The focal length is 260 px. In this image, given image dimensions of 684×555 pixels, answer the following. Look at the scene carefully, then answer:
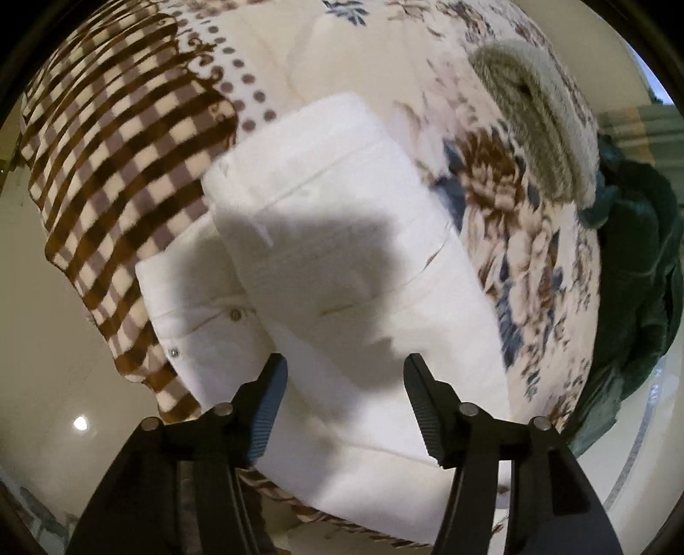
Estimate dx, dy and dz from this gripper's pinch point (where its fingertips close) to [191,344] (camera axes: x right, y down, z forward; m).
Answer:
(-0.095, -0.001, 0.011)

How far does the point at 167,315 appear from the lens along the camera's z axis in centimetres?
13.5

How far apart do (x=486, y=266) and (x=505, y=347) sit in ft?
0.387

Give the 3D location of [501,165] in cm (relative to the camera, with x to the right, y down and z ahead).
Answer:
(20.9, -16.5, 26.9)

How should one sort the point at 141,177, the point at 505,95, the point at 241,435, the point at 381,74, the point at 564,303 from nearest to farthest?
the point at 241,435 → the point at 141,177 → the point at 381,74 → the point at 505,95 → the point at 564,303

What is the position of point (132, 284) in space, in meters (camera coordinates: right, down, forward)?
(-0.139, -0.003, 0.131)

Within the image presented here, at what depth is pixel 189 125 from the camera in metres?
0.137

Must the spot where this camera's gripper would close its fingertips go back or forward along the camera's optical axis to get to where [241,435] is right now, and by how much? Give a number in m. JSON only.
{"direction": "back", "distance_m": 0.064}

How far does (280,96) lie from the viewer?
163mm

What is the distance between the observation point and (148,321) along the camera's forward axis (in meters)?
0.139

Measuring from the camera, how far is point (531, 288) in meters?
0.308

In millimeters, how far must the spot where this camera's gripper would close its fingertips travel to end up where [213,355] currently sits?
84

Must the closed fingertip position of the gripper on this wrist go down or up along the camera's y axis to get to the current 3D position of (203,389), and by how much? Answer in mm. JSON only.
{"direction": "down", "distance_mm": 30}

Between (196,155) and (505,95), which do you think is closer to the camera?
(196,155)

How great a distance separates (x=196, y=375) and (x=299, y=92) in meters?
0.227

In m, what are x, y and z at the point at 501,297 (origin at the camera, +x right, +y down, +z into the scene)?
(0.191, 0.009, 0.276)

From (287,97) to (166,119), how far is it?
0.322 feet

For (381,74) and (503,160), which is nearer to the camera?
(381,74)

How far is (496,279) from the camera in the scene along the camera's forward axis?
268mm

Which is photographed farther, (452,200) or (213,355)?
(452,200)

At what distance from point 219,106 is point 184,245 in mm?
110

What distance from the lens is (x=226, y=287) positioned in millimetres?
150

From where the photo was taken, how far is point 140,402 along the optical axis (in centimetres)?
48.8

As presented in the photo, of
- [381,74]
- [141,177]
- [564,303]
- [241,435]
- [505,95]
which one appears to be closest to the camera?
[241,435]

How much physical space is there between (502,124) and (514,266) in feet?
0.700

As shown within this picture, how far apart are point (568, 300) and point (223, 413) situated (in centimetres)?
58.9

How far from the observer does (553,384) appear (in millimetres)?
383
